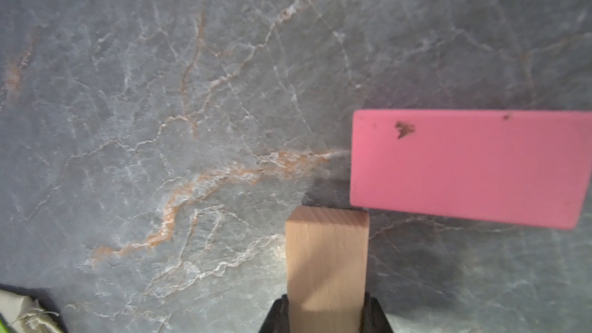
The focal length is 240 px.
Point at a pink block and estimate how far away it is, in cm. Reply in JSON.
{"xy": [483, 165], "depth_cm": 6.5}
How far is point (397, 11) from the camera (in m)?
0.07
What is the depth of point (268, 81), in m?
0.09
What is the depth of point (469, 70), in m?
0.07
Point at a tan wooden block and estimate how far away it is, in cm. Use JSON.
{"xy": [326, 234], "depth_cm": 8.2}
